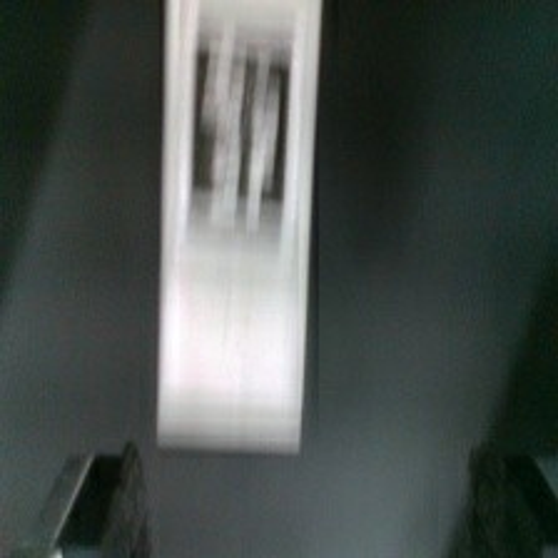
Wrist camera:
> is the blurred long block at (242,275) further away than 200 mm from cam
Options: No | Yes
No
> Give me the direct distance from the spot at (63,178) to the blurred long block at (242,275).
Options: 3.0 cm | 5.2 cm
5.2 cm
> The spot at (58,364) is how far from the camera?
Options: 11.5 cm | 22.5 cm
11.5 cm
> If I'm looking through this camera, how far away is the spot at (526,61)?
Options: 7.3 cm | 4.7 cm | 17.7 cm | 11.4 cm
11.4 cm
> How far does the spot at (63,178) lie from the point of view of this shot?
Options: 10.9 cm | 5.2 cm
10.9 cm
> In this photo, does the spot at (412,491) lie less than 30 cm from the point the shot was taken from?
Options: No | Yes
Yes
